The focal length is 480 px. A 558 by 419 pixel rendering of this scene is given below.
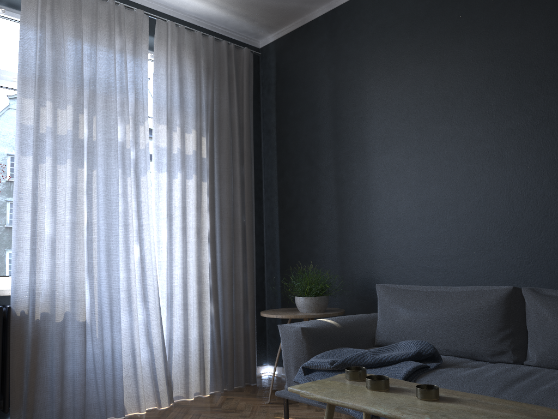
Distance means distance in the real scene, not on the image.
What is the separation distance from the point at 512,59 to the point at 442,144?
24.2 inches

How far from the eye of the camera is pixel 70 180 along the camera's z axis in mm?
3048

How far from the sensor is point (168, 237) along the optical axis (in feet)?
11.3

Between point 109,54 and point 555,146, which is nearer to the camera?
point 555,146

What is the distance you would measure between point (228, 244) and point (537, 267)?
7.02 ft

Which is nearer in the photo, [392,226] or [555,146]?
[555,146]

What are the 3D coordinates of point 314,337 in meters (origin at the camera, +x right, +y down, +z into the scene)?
(0.20, 0.68, 2.71)

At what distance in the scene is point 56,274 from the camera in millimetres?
2896

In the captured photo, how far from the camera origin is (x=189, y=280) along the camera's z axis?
3.51 meters

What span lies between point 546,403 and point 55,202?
273cm

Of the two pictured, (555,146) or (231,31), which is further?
(231,31)

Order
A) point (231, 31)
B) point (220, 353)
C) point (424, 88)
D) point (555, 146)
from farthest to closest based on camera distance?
point (231, 31), point (220, 353), point (424, 88), point (555, 146)

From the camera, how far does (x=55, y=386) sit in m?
2.83

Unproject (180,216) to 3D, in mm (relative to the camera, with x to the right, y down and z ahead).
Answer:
(-725, -3, 3564)

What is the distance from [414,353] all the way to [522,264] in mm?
869

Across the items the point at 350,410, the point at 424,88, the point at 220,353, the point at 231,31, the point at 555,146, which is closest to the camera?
the point at 350,410

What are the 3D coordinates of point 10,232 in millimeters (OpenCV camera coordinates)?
(-1744, 97, 3141)

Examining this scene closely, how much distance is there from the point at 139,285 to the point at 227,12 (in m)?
2.30

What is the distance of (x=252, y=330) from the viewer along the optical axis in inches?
152

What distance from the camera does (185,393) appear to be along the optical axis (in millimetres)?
3442

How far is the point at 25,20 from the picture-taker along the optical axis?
9.70 ft

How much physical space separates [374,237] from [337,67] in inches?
54.0

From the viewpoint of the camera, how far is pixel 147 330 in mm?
3223
